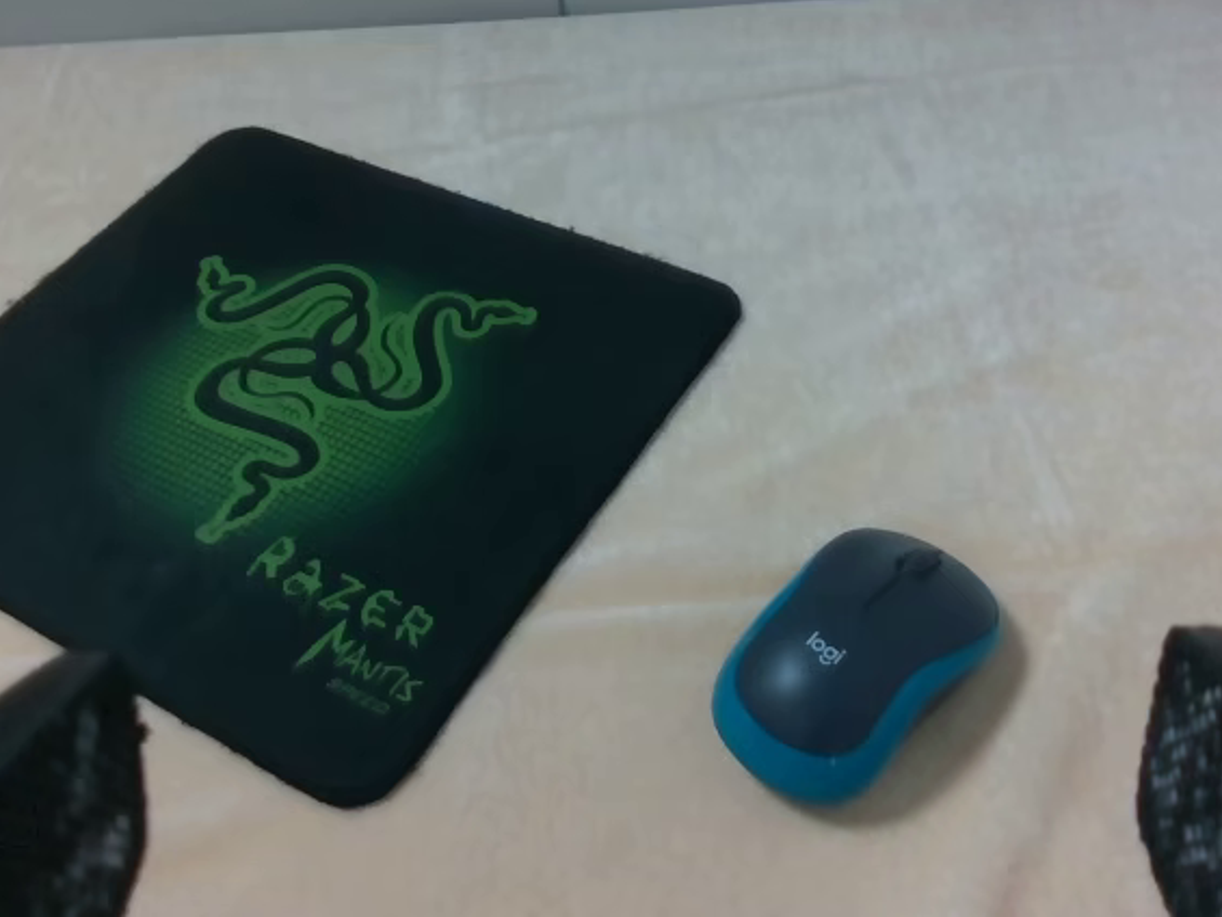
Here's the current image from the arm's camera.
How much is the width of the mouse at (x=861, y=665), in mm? 53 millimetres
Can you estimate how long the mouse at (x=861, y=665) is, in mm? 90 millimetres
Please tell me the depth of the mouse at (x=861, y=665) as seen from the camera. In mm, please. 367 millimetres
